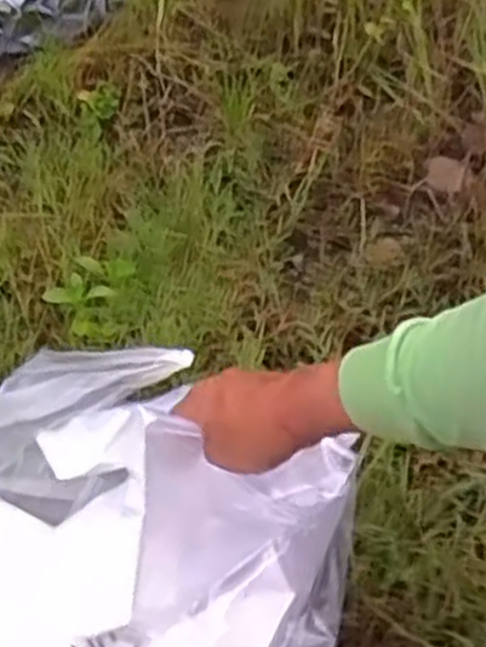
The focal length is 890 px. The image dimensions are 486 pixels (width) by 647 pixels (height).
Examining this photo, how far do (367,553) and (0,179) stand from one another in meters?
0.587

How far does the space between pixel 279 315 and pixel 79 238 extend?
228mm

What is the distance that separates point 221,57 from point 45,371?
521 mm

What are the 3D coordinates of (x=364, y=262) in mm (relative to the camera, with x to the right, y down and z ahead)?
(132, -68, 984)

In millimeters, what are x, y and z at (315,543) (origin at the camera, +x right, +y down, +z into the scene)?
(54, 165, 686)

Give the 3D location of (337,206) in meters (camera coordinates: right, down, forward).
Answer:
(0.107, -0.134, 1.019)

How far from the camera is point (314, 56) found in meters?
1.133

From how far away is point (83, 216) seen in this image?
0.948m

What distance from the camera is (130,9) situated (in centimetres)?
115.4

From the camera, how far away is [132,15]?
115.6 centimetres

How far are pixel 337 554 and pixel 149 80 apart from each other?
0.666 metres

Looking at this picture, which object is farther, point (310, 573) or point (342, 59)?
point (342, 59)

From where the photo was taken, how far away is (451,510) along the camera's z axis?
2.591 feet

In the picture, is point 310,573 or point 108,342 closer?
point 310,573

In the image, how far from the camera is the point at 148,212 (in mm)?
940

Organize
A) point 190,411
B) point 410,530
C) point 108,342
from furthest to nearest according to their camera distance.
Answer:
point 108,342
point 410,530
point 190,411

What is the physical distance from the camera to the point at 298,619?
2.193 feet

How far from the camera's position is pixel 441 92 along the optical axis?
1093 millimetres

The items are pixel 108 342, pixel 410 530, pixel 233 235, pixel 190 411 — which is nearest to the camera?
pixel 190 411

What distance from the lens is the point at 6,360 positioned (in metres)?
0.848

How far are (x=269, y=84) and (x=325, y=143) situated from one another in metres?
0.115

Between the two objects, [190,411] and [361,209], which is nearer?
[190,411]

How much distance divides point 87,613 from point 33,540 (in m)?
0.109
